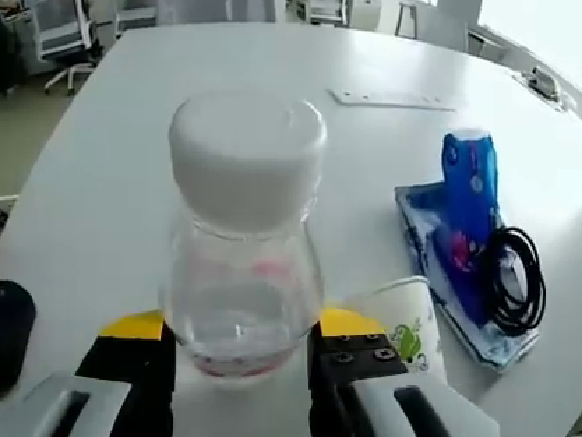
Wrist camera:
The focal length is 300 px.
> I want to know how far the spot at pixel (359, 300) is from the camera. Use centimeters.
16.3
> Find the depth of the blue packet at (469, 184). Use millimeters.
254
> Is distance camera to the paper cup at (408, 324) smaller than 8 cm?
No
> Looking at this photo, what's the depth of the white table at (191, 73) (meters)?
0.462
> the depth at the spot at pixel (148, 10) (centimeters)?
171.0
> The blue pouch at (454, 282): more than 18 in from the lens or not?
No
